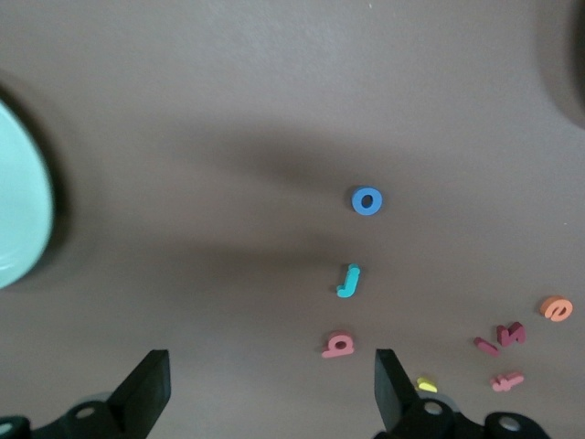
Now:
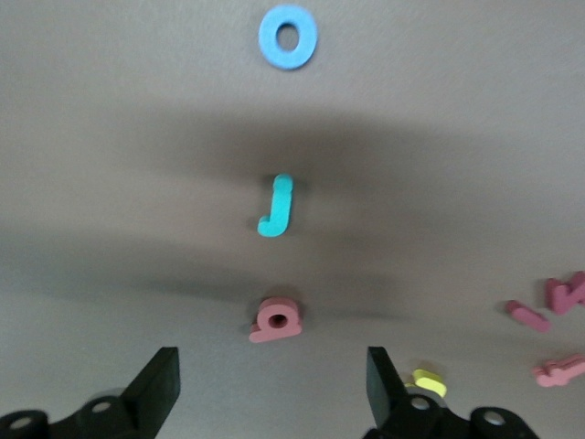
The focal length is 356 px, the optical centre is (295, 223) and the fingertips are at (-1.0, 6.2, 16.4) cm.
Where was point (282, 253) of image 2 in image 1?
[349, 306]
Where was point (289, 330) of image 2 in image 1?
[346, 351]
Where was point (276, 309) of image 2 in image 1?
[340, 338]
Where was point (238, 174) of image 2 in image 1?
[328, 262]
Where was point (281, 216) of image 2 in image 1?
[351, 286]
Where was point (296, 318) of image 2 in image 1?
[351, 344]
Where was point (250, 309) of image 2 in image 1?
[323, 337]
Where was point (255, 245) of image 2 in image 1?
[333, 300]
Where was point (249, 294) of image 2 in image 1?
[324, 328]
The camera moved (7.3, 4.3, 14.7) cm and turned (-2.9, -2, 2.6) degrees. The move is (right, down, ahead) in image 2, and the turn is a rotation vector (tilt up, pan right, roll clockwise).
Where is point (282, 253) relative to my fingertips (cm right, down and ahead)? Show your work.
Match in image 1: (349, 306)
Lens distortion: small
Without the rotation = (349, 306) rotated by (2.9, 2, -2.6) degrees = (364, 285)
Parallax in x = 364 − 282 = 82 px
Pixels from centre = 364 − 295 = 69 px
Depth = (focal length × move right − pixels from centre × move ahead) / parallax = (356 × 7.3 − 69 × 14.7) / 82 = (2598.8 − 1014.3) / 82 = 1584.5 / 82 = 19.3 cm
Right of the camera = (x − centre x) × depth / focal length = (282 − 295) × 19.3 / 356 = -0.7 cm
Down from the camera = (y − centre y) × depth / focal length = (253 − 223) × 19.3 / 356 = 1.6 cm
Offset = (right, down, depth) − fingertips = (-0.7, 1.6, 19.3) − (-1.0, 6.2, 16.4) = (0.3, -4.6, 2.9) cm
Is that point where the fingertips would close? no
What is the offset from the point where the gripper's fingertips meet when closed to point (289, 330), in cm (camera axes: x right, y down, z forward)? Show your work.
Match in image 1: (346, 351)
Lens distortion: small
Without the rotation = (346, 351) rotated by (2.9, 2, -2.6) degrees = (363, 329)
Parallax in x = 363 − 289 = 74 px
Pixels from centre = 363 − 295 = 68 px
Depth = (focal length × move right − pixels from centre × move ahead) / parallax = (356 × 7.3 − 68 × 14.7) / 74 = (2598.8 − 999.6) / 74 = 1599.2 / 74 = 21.6 cm
Right of the camera = (x − centre x) × depth / focal length = (289 − 295) × 21.6 / 356 = -0.4 cm
Down from the camera = (y − centre y) × depth / focal length = (330 − 223) × 21.6 / 356 = 6.5 cm
Offset = (right, down, depth) − fingertips = (-0.4, 6.5, 21.6) − (-1.0, 6.2, 16.4) = (0.6, 0.3, 5.2) cm
Is that point where the fingertips would close? no
